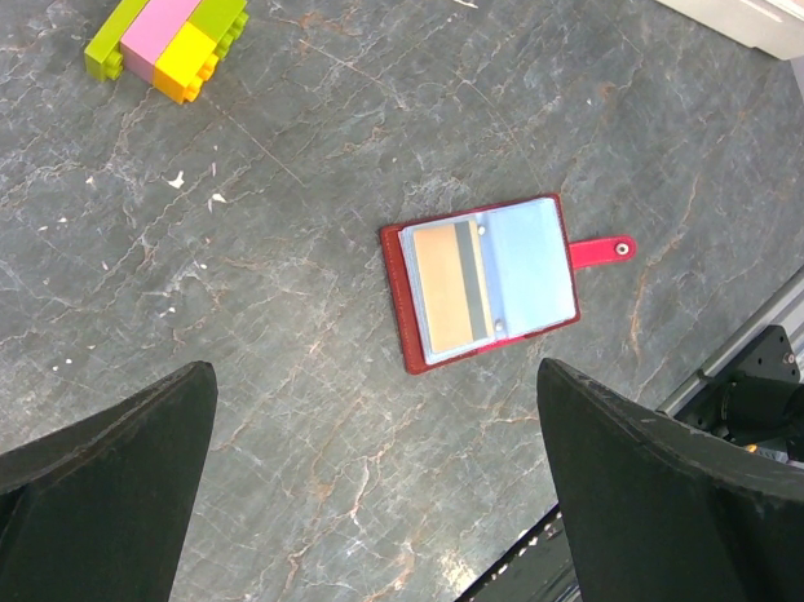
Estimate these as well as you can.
> find the forward offset of the tan credit card located at (446, 243) from the fingertips along the tool axis
Use mm. Answer in JSON.
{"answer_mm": 199}
